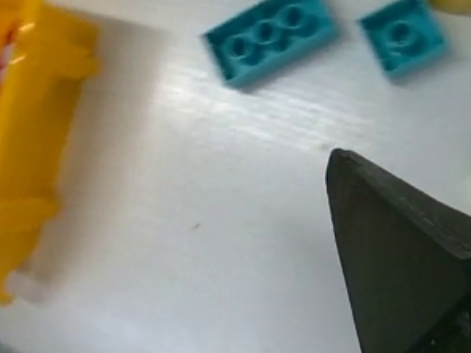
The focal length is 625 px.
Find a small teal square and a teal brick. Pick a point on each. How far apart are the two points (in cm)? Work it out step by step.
Small teal square: pixel (403, 35), depth ≈ 30.2 cm
Teal brick: pixel (272, 32), depth ≈ 32.9 cm
Offset across the image ≈ 6.0 cm
Depth offset = 32.9 - 30.2 = 2.7 cm
Distance = √(offset across the image² + depth offset²) = √(6.0² + 2.7²) = 6.6 cm
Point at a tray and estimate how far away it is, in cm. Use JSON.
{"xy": [26, 125], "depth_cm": 32.9}
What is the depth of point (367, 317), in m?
0.119
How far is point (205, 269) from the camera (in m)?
0.338
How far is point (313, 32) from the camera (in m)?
0.322
